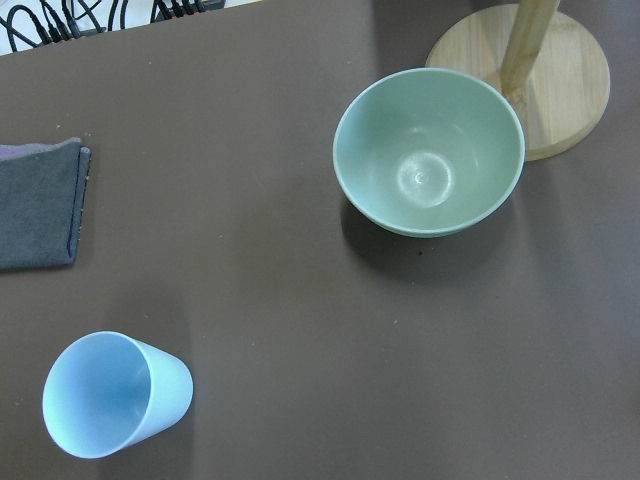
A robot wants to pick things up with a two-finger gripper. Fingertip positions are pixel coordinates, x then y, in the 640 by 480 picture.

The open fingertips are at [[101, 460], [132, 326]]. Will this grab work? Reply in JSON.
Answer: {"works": true}

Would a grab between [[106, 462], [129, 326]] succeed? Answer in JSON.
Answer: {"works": true}

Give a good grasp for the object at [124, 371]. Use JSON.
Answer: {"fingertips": [[115, 463], [130, 326]]}

